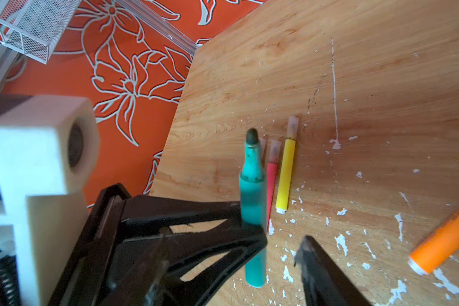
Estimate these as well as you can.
[request] When painting this scene from back to front, would the orange pen at [438, 249] be painted after the pink marker pen at [273, 143]?
[reply] yes
[request] In the camera's image, would moving the orange pen at [438, 249] straight to the left head it toward the yellow marker pen at [294, 121]?
[reply] yes
[request] If you set aside whichever of the orange pen at [438, 249] and the yellow marker pen at [294, 121] is farther from the camera, is the orange pen at [438, 249] what remains?
[reply] yes
[request] Which of the two gets the smaller horizontal pixel coordinate, the yellow marker pen at [294, 121] or the orange pen at [438, 249]?
[reply] the yellow marker pen
